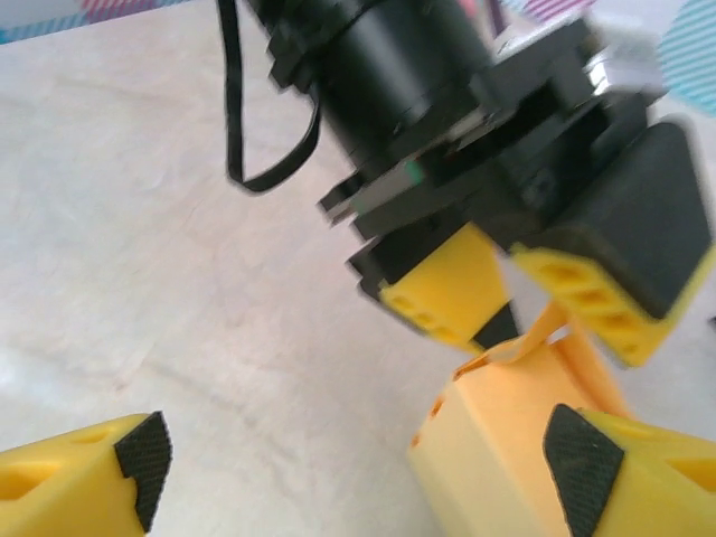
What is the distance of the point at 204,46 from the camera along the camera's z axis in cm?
46.5

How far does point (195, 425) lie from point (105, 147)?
25.6cm

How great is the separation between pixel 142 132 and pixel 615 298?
1.260ft

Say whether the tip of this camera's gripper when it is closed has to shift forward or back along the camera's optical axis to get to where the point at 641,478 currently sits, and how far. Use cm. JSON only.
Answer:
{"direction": "back", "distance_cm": 2.8}

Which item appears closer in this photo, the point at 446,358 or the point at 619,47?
the point at 619,47

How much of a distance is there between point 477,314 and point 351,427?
0.102 metres

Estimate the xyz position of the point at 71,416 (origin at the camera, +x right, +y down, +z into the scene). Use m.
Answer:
(-0.150, 0.078, 0.232)

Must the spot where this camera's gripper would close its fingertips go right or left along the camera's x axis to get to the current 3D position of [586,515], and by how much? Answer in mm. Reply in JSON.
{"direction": "right", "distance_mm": 41}

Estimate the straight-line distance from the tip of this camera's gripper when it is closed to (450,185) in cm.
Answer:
6.4

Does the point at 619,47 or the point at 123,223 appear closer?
the point at 619,47

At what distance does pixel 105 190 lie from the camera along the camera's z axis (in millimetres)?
333

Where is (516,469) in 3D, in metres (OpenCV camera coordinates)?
(0.052, 0.064, 0.139)

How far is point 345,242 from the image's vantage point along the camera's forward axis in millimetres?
313

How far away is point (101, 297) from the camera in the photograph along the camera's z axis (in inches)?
10.90

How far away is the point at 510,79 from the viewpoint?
0.095m

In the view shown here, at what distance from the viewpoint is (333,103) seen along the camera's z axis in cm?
13.6

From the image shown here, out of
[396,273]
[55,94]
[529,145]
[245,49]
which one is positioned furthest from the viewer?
[245,49]

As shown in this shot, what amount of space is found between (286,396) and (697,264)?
0.196m

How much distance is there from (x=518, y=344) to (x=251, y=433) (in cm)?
15.1

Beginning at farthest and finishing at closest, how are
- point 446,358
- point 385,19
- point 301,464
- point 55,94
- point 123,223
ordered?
point 55,94
point 123,223
point 446,358
point 301,464
point 385,19

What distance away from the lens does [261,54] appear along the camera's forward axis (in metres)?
0.459

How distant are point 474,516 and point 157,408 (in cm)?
16.9

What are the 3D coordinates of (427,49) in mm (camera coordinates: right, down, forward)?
(21, -60, 120)

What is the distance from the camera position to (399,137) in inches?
4.60

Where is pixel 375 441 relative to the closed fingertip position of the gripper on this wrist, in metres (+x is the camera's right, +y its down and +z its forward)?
(0.010, 0.056, 0.139)

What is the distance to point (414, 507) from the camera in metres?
0.214

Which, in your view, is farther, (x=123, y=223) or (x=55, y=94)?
(x=55, y=94)
